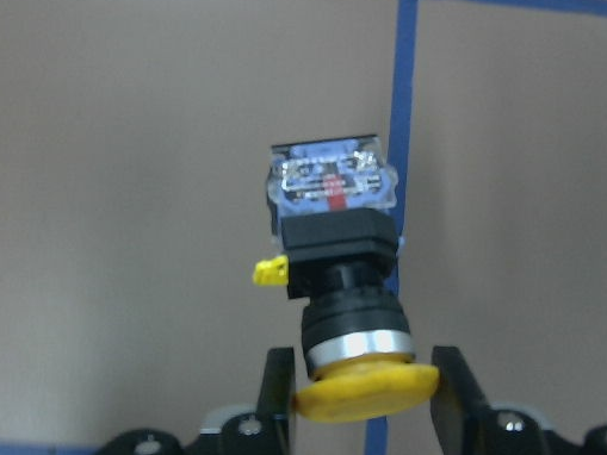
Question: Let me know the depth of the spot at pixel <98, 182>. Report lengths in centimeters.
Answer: About 24.6 cm.

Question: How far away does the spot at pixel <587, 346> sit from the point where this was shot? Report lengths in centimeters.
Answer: About 25.4 cm.

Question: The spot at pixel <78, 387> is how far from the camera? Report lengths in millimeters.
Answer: About 244 mm.

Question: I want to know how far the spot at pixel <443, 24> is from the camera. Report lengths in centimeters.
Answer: About 25.4 cm.

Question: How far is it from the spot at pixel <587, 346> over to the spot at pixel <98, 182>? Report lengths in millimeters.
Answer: About 234 mm.

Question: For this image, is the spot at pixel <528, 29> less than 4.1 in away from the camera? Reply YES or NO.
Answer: NO.

